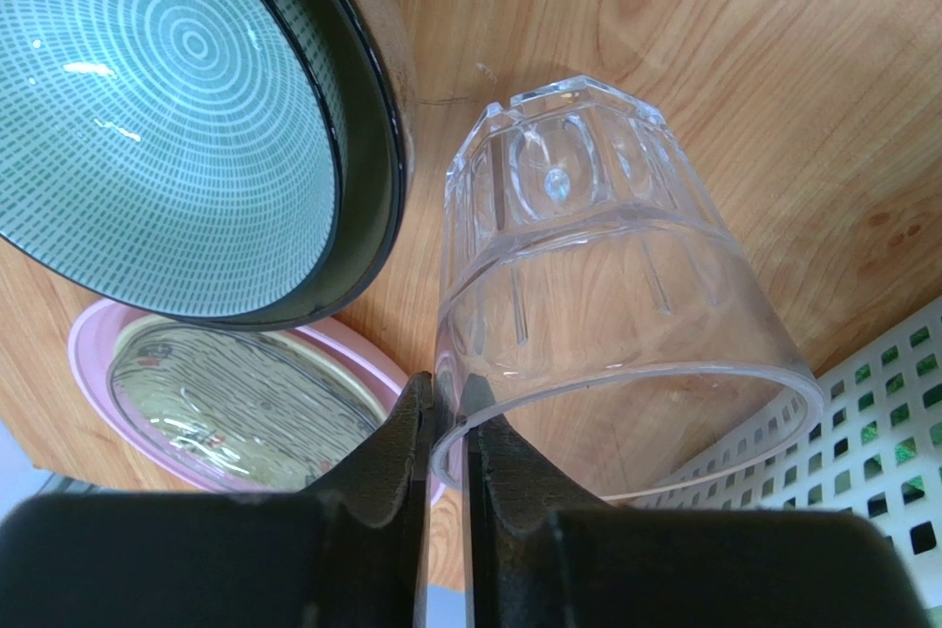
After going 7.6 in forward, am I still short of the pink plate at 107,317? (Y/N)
N
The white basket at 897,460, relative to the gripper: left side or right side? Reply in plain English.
To grasp the white basket at 897,460, the jaws have to slide right.
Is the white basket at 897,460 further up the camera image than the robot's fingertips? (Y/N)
N.
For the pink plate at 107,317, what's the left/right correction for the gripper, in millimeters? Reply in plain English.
Lining my fingers up with the pink plate at 107,317 takes a sideways move of 155 mm left.
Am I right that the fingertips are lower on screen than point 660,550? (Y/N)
N.
